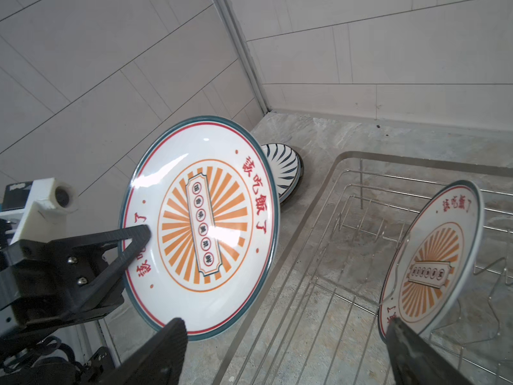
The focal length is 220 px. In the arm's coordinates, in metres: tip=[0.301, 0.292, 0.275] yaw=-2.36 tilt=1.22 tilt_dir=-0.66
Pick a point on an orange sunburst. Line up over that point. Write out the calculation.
Orange sunburst: pixel (231, 216)
Spot straight below the gripper: (353, 384)
Offset right in the picture ≈ -0.058 m
Offset up in the picture ≈ 0.092 m
Picture right, in the arm's axes = (cos(yaw), sin(yaw)) = (cos(-2.36), sin(-2.36)) = (-0.710, -0.704)
Picture up, in the arm's axes = (-sin(yaw), cos(yaw)) = (0.704, -0.710)
Move = offset right * picture right + offset up * picture up = -0.058 * (-0.710, -0.704) + 0.092 * (0.704, -0.710) = (0.106, -0.024) m
Target = tip + move = (0.301, 0.292) + (0.106, -0.024) = (0.407, 0.268) m
Length of the move = sqrt(0.106^2 + (-0.024)^2) = 0.109 m
Lined up to begin with (within 0.02 m)? 0.109 >= 0.02, so no
